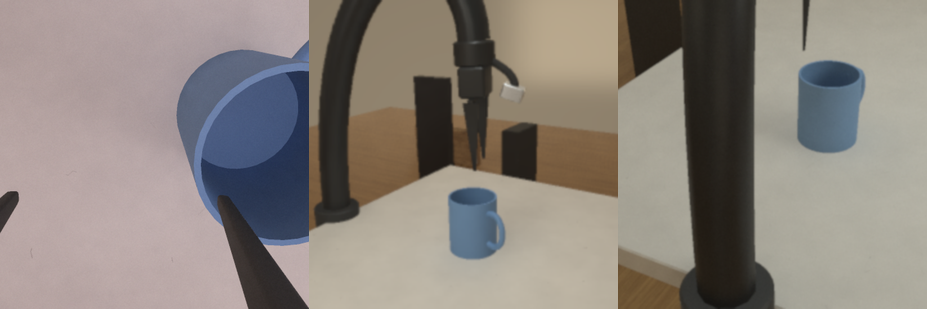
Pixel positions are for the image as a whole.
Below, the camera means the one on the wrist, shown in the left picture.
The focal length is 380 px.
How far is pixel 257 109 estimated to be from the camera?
9.71 inches

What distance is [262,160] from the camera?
0.846 ft

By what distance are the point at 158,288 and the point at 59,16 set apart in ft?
0.685

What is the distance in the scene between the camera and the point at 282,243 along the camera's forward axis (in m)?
0.174

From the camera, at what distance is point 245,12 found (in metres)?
0.232

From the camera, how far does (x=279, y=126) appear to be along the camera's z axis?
9.87 inches

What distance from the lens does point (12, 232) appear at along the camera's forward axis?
0.276 metres

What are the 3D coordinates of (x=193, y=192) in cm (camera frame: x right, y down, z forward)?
(2.8, 2.7, 26.9)

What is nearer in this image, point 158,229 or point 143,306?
point 158,229

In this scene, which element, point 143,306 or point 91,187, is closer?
point 91,187

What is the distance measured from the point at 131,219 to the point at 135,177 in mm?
33

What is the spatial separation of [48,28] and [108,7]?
0.039 meters

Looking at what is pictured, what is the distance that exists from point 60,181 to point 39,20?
10.7 centimetres

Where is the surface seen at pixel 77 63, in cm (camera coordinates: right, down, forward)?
(-4.9, -5.8, 23.9)

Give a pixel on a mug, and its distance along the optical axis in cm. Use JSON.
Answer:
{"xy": [290, 133], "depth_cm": 25.2}

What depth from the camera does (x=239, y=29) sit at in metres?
0.235

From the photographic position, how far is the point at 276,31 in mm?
235
